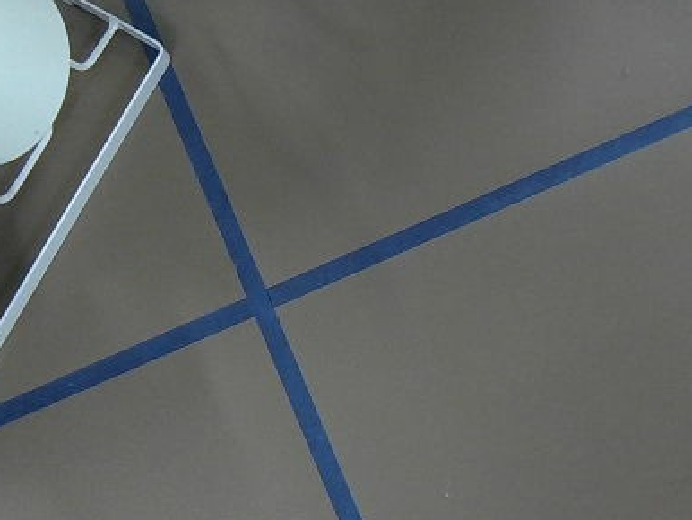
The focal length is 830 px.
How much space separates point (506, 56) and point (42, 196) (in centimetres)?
23.3

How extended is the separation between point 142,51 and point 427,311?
7.33 inches

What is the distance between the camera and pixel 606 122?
396mm

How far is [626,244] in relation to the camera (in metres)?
0.391

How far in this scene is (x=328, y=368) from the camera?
391mm

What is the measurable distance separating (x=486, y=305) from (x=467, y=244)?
0.099ft

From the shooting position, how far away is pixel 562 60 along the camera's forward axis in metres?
0.399

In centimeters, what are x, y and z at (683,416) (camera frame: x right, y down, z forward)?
(15.7, 7.3, 38.4)

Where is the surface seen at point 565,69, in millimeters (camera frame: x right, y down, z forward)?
(107, -93, 399)

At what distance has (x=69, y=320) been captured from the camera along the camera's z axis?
1.302 ft

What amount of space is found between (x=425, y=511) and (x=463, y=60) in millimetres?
214

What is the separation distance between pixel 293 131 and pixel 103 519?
0.653 feet

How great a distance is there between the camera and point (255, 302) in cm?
39.5

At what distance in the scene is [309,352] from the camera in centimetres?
39.2

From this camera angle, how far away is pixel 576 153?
15.56 inches

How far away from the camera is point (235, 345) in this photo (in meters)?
0.393

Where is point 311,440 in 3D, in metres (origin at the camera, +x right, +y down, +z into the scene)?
(-0.016, 0.083, 0.389)

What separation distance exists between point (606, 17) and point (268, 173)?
0.182 metres
